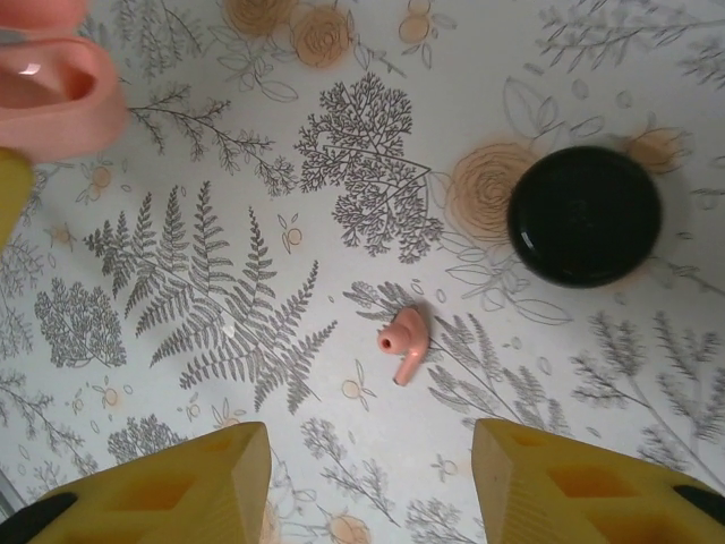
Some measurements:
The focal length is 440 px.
Question: Which vertical line of a 3x3 composition grid lies farther from the salmon-pink charging case near (61, 96): left or right?
Answer: Right

Question: Which edge of the photo, left or right, is the salmon-pink charging case near (61, 96) farther from?
Answer: Right

